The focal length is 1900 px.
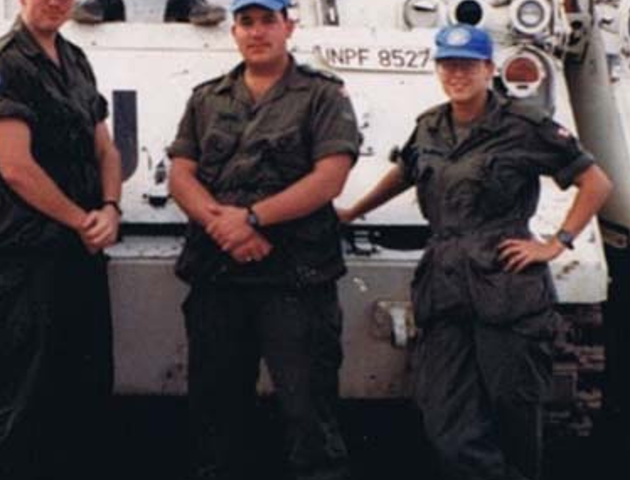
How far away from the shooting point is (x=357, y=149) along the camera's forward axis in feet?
20.0

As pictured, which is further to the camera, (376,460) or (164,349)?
(376,460)

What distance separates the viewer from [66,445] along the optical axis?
6.44 metres

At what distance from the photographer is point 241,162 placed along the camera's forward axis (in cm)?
618

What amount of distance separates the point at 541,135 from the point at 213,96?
1.10 meters

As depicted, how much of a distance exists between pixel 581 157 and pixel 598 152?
136cm

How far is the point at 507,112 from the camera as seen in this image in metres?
6.07

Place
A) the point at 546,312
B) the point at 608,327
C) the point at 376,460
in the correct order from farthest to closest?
the point at 376,460 → the point at 608,327 → the point at 546,312

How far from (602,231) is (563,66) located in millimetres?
710

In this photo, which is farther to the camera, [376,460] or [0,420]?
[376,460]

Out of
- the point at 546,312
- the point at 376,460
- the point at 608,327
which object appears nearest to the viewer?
the point at 546,312

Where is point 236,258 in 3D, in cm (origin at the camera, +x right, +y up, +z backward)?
(-25, -6, -606)

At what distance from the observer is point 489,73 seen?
6145mm

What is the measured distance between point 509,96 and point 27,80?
1718 mm

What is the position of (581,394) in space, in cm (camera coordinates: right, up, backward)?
(96, -55, -684)

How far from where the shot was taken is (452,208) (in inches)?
238

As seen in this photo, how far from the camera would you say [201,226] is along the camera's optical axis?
6126 millimetres

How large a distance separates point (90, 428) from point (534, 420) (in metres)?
1.50

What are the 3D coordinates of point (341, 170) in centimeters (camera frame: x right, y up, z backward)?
(8, 22, -607)

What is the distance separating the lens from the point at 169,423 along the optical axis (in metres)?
8.57

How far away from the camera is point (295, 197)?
603 cm

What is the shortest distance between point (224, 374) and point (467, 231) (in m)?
0.91

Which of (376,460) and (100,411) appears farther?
(376,460)
